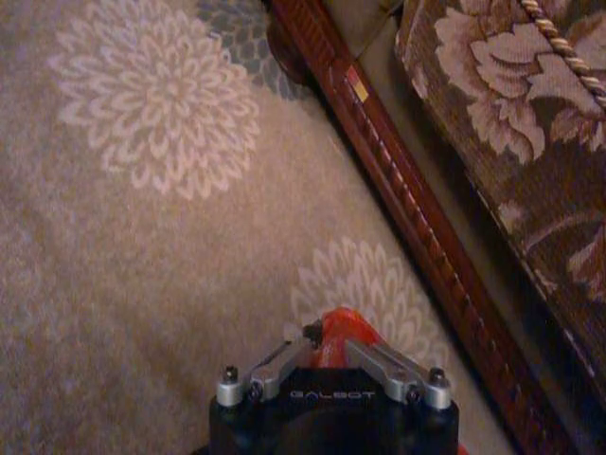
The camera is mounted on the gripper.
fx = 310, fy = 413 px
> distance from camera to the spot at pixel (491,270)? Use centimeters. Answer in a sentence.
The z-distance from the camera to the spot at pixel (491,270) is 56.0 cm.
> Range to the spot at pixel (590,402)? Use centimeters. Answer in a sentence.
The range from the camera to the spot at pixel (590,402) is 52.8 cm.
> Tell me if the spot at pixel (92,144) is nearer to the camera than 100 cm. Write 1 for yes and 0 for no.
1
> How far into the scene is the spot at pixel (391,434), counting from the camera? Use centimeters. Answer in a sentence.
The spot at pixel (391,434) has a depth from the camera of 11.1 cm.
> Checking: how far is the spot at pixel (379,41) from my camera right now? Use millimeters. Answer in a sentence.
The spot at pixel (379,41) lies at roughly 556 mm from the camera.
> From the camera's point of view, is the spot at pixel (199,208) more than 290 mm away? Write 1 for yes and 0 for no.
1
